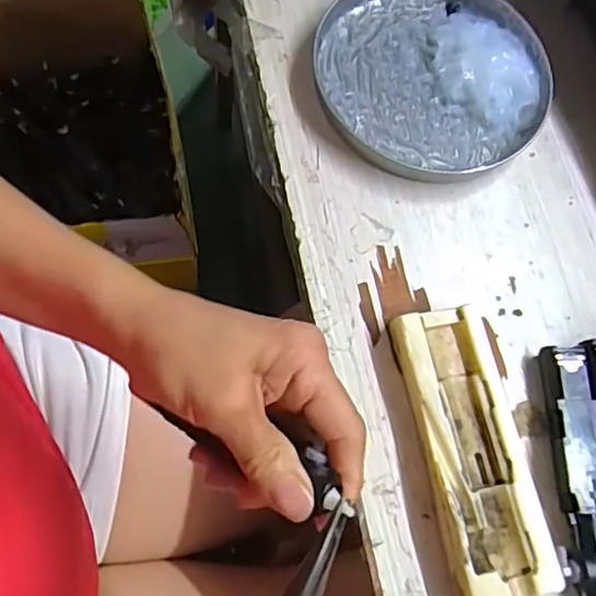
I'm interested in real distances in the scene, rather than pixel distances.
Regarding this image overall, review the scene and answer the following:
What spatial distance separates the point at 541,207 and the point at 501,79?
3.25 inches

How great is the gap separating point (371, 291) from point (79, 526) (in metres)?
0.22

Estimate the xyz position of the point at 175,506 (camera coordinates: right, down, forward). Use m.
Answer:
(-0.087, 0.148, 0.446)

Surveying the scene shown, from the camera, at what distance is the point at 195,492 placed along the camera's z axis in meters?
0.45

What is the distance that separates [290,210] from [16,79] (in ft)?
2.08

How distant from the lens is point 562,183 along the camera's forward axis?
0.38 metres

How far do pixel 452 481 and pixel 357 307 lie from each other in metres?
0.10

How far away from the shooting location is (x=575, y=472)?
1.018 ft

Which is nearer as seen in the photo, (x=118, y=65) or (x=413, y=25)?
(x=413, y=25)

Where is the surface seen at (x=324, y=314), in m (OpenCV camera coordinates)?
(0.014, 0.009, 0.338)

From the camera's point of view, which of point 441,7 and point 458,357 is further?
point 441,7

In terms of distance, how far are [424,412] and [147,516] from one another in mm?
236

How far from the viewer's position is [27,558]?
0.33 meters

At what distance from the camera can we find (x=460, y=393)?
32.2 cm

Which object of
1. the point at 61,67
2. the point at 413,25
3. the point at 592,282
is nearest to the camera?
the point at 592,282

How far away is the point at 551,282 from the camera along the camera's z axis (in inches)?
14.22

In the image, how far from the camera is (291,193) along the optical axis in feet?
1.17

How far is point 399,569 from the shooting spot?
30.6 centimetres

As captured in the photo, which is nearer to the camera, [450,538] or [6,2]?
[450,538]

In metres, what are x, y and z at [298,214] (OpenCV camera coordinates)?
(0.000, -0.047, 0.352)

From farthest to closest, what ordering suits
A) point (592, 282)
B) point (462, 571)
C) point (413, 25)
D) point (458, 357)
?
point (413, 25) → point (592, 282) → point (458, 357) → point (462, 571)

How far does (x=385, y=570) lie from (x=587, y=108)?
0.32 meters

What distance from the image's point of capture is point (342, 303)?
34.1cm
